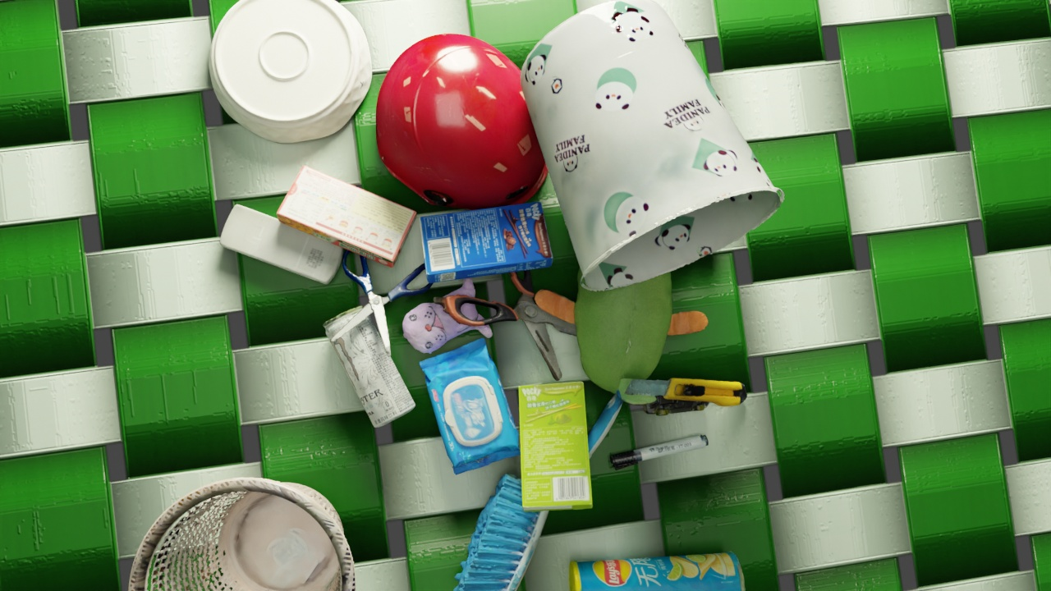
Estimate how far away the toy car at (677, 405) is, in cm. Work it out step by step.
Endpoints: (644, 405), (707, 405)
Real span ≈ 8.1 cm
Apparent span = 707 − 644 = 63 px
Focal length ≈ 750 px
Depth = focal length × real span / apparent span = 750 × 8.1 / 63 = 96.4 cm
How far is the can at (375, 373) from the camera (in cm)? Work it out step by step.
Endpoints: (344, 312), (394, 420)
Real span ≈ 14.9 cm
Apparent span = √((394 − 344)² + (420 − 312)²) = 119 px
Depth = focal length × real span / apparent span = 750 × 14.9 / 119 = 93.9 cm
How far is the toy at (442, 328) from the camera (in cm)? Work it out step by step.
Endpoints: (404, 336), (476, 309)
Real span ≈ 9.8 cm
Apparent span = √((476 − 404)² + (336 − 309)²) = 77 px
Depth = focal length × real span / apparent span = 750 × 9.8 / 77 = 95.5 cm
